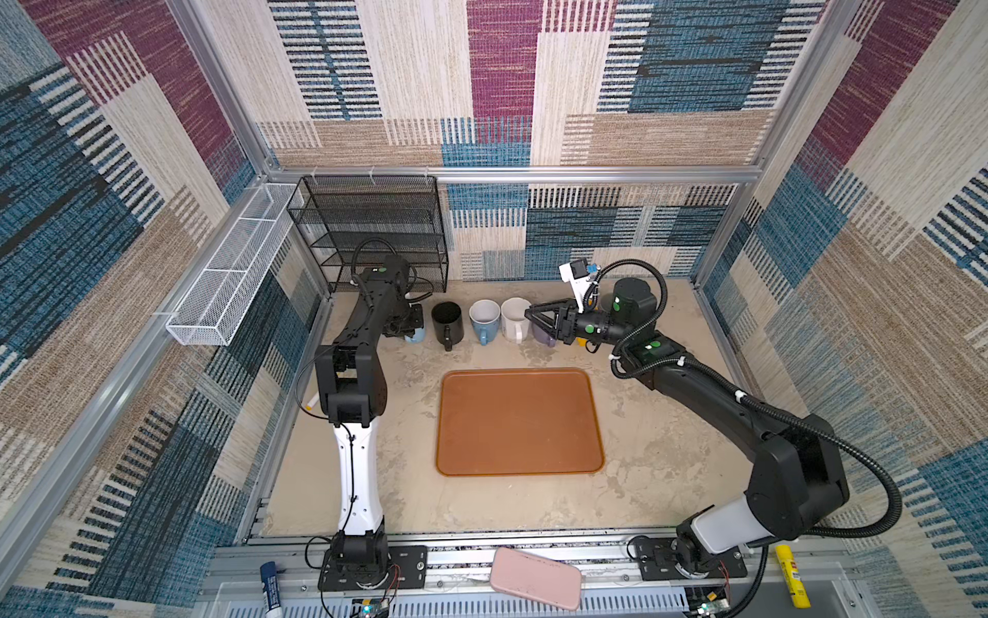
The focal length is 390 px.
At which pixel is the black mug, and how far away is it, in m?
(447, 319), 1.021 m
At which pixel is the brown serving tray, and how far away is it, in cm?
(523, 421), 94.0 cm
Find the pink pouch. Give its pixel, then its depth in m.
(558, 584), 0.716 m
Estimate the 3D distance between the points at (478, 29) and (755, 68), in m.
0.57
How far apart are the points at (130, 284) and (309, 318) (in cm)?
57.7
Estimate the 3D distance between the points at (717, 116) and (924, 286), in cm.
52.2
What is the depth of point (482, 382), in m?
1.03
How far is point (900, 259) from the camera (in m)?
0.64
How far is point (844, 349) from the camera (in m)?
0.75
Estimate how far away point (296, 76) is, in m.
0.80
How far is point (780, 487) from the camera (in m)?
0.44
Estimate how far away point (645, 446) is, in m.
0.90
